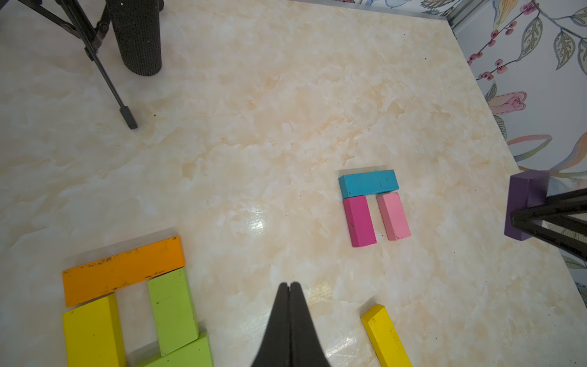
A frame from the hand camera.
Q: how far past the spot at pixel (469, 190) is the spot at pixel (520, 22), depth-wise
(Unit: inches) Use a full sentence.
A: Behind the spot at pixel (469, 190), at a greater camera distance, sits the spot at pixel (520, 22), by 3.5 in.
Q: what depth is the spot at pixel (528, 345) at
(Unit: inches) Use a full sentence.
A: The z-distance from the camera to the spot at pixel (528, 345) is 12.6 in.
Q: Estimate the camera's range to the spot at pixel (124, 221). (Unit: inches) Use a full sentence.
A: The spot at pixel (124, 221) has a depth from the camera of 7.9 in.
Q: What's the range from the camera to the spot at pixel (91, 90)? (Unit: inches) Use a full sentence.
A: Along the camera's viewing axis, the spot at pixel (91, 90) is 8.7 in out.
